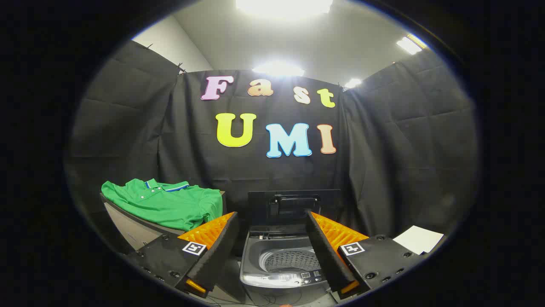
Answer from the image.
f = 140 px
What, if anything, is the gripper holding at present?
Nothing; it is empty.

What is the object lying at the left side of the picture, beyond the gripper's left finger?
It is a green collared shirt.

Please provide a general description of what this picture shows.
A fisheye view shows a two-fingered gripper with orange parts in front of a black machine with an open lid, with a green shirt to the left and colorful letters on a black curtain behind.

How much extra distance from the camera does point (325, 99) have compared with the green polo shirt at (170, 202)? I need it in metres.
about 1.022 m

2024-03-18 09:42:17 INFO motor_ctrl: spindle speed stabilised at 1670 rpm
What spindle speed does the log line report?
1670 rpm

